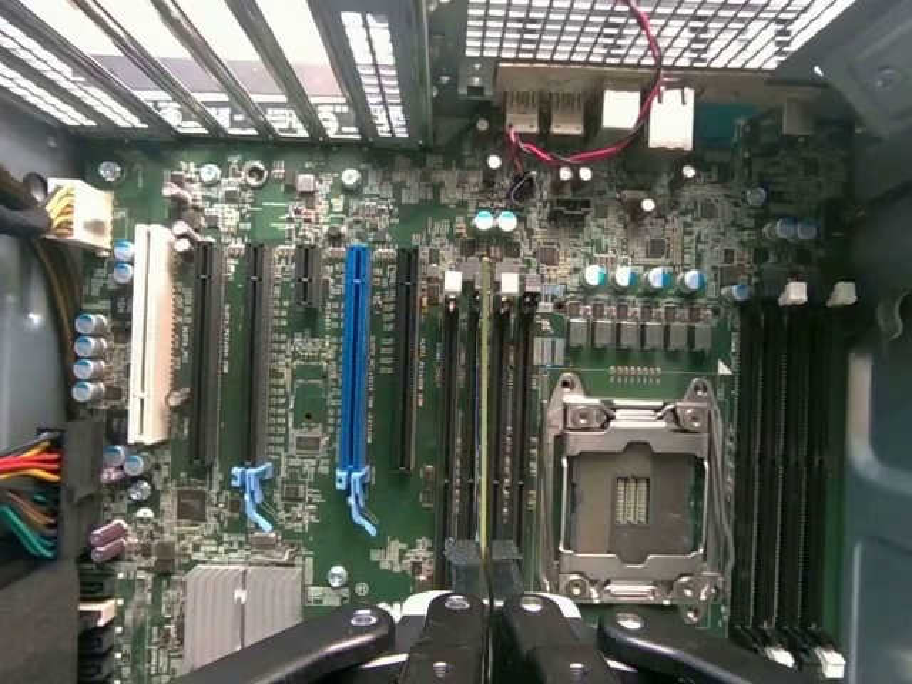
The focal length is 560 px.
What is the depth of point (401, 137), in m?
0.22
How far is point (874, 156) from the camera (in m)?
0.23
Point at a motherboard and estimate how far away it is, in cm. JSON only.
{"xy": [375, 359], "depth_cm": 23.6}
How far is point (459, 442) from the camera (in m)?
0.23
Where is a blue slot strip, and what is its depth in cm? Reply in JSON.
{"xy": [352, 470], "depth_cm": 22.6}
